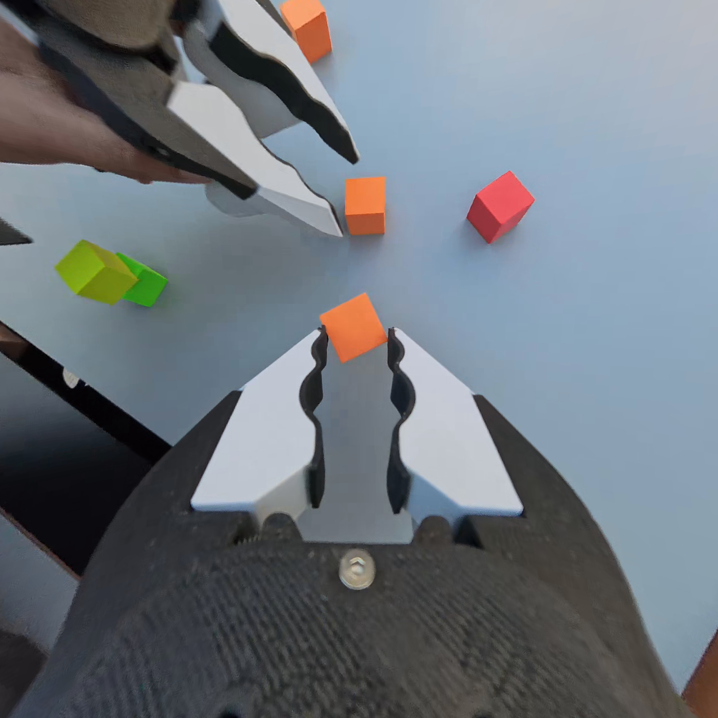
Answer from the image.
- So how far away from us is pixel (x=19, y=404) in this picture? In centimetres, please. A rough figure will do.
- Relative to the camera, pixel (x=19, y=404) sits at a depth of 24 cm.
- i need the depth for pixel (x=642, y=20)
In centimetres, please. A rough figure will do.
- Along the camera's viewing axis, pixel (x=642, y=20) is 21 cm out.
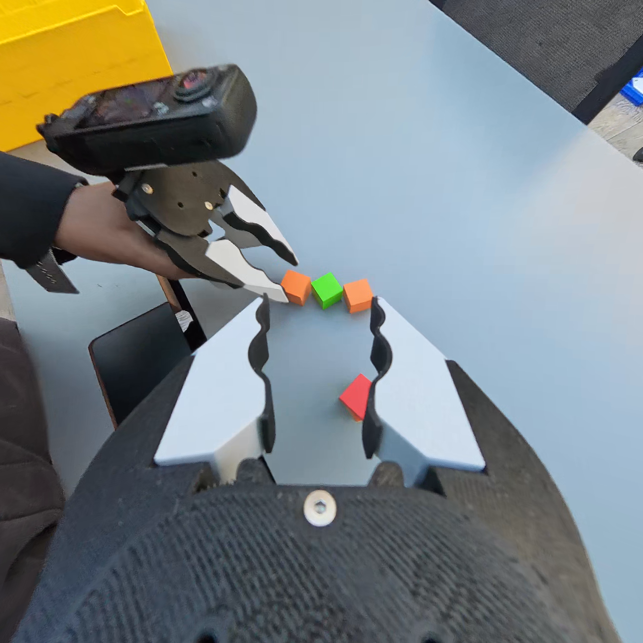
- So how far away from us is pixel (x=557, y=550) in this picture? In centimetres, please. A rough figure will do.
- Relative to the camera, pixel (x=557, y=550) sits at a depth of 5 cm.
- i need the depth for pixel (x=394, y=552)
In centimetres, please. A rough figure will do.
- Along the camera's viewing axis, pixel (x=394, y=552) is 4 cm out.
